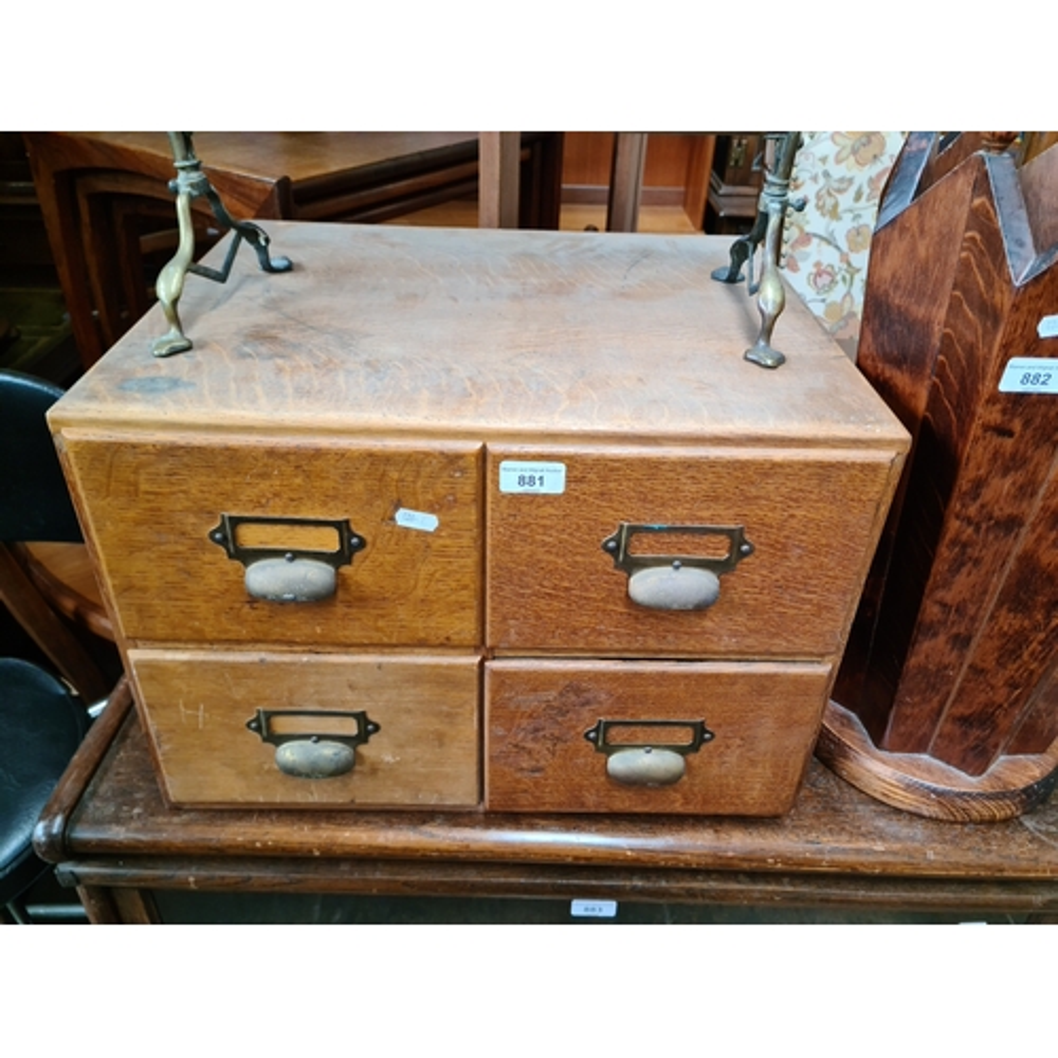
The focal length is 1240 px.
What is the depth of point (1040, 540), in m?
0.667
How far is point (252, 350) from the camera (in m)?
0.651
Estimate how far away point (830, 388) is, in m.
0.640
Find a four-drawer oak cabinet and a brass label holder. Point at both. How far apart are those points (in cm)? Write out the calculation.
Four-drawer oak cabinet: at (483, 523), depth ≈ 63.1 cm
Brass label holder: at (288, 561), depth ≈ 63.2 cm
Difference across the image ≈ 10.1 cm
Depth difference = 63.2 - 63.1 = 0.1 cm
Straight-line distance = √(difference across the image² + depth difference²) = √(10.1² + 0.1²) = 10.1 cm
